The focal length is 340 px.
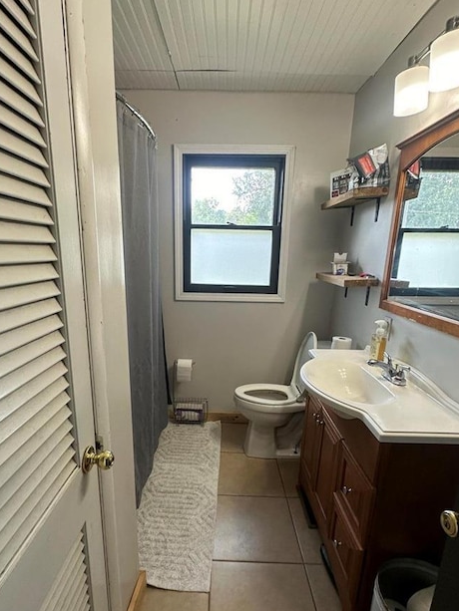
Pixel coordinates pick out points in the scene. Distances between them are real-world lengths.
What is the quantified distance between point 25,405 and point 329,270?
236 cm

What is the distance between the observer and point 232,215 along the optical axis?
105 inches

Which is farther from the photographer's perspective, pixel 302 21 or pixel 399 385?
pixel 302 21

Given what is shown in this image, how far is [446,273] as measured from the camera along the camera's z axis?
56.9 inches

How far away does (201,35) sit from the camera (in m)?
1.89

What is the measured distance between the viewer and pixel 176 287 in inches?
104

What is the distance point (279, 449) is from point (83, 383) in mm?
1981

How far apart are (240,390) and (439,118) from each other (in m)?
1.83

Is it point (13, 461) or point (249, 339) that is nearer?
point (13, 461)

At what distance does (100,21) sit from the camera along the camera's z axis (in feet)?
3.23

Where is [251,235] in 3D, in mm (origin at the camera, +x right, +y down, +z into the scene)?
(163, -511, 2689)

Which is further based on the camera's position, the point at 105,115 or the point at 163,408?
the point at 163,408

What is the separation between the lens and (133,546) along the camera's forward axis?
1212 mm

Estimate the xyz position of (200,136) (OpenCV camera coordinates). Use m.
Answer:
(-0.22, -1.17, 2.53)

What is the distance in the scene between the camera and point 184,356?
9.00 feet

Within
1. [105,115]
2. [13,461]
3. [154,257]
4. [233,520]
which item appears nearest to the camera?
[13,461]

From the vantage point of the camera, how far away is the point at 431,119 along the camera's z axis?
1592 mm

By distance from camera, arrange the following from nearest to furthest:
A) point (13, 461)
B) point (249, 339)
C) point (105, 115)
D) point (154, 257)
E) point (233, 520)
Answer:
point (13, 461) → point (105, 115) → point (233, 520) → point (154, 257) → point (249, 339)

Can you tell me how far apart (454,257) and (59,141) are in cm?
143

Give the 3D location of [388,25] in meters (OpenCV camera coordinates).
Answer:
(0.74, -1.30, 1.80)

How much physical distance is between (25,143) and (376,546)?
4.95 feet

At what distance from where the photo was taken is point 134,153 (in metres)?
1.76

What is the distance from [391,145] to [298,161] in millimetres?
729
